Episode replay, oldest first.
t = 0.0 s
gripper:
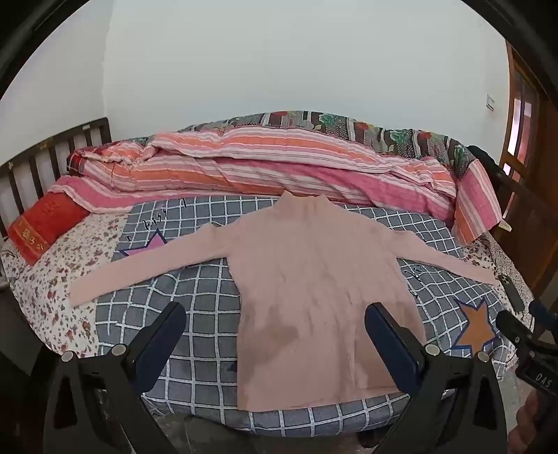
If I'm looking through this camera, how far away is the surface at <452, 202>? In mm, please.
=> About 591 millimetres from the camera.
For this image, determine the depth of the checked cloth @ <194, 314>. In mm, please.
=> The camera is 321 millimetres from the checked cloth @ <194, 314>.
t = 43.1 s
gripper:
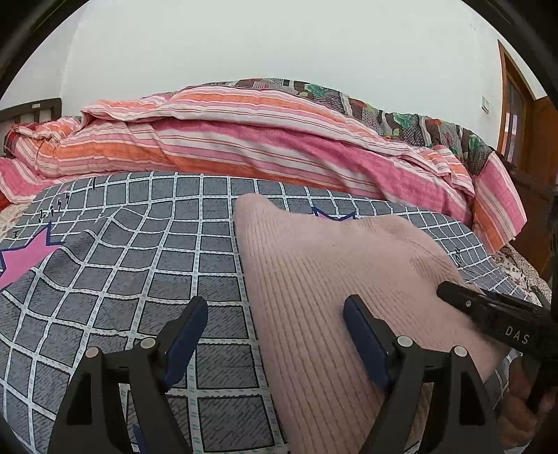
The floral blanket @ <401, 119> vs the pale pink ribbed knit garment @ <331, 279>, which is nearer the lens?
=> The pale pink ribbed knit garment, it seems.
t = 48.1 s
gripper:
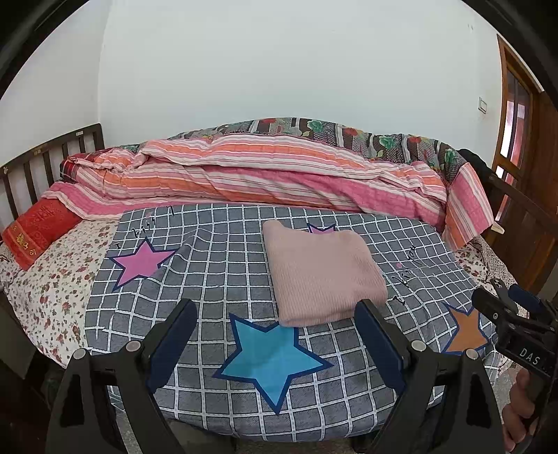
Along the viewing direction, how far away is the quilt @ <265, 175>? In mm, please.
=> 607 millimetres or so.
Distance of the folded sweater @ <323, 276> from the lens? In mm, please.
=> Approximately 367 millimetres.
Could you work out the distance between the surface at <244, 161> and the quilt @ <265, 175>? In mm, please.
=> 76 millimetres
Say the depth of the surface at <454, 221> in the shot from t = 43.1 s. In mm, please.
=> Somewhere near 386 millimetres.
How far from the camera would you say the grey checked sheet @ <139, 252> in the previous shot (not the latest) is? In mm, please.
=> The camera is 200 millimetres from the grey checked sheet @ <139, 252> in the previous shot (not the latest).
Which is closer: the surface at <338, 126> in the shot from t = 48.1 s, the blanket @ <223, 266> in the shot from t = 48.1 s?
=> It's the blanket @ <223, 266> in the shot from t = 48.1 s.
